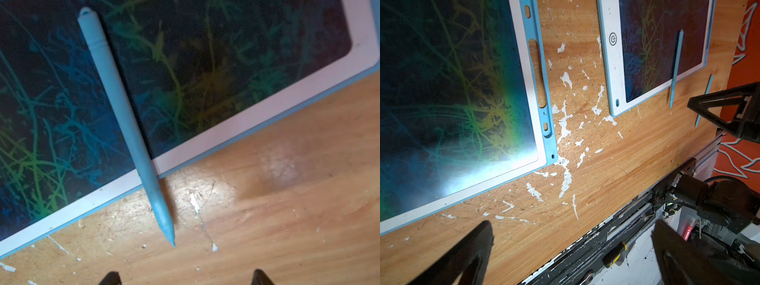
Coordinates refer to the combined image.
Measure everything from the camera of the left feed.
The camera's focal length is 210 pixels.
[request] In the end effector frame, what up/down move lines me up with the blue-framed writing tablet at pixel (267,112) (m)?
[reply] up 0.061 m
[request] What is the depth gap between the gripper fingertips and the blue-framed writing tablet at pixel (267,112), along the approach direction only (m)?
[reply] 0.043 m
[request] Up or down in my own frame, to aim at the light blue stylus at pixel (125,119)?
[reply] up
[request] Along the line the hand is pointing, how far ahead of the fingertips does the light blue stylus at pixel (125,119) lie (m)?
[reply] 0.043 m
[request] I'm aiming for the light blue stylus at pixel (125,119): left or right from here?
[reply] left
[request] left/right distance from the fingertips to the blue-framed writing tablet at pixel (267,112)
In m, please.
[reply] right 0.039 m
